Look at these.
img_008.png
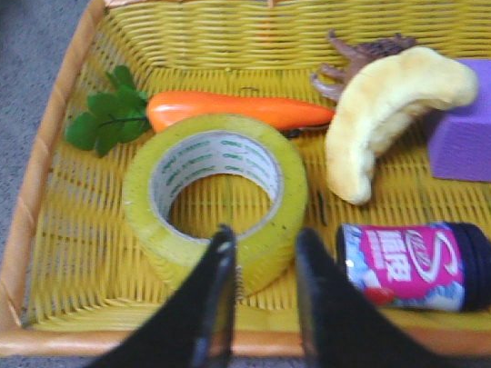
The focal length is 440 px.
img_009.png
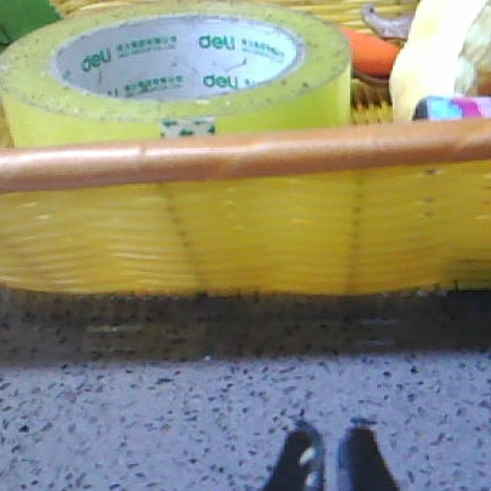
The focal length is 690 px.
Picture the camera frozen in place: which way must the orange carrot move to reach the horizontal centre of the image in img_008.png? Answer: Right.
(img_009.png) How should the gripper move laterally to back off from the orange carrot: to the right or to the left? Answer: Left.
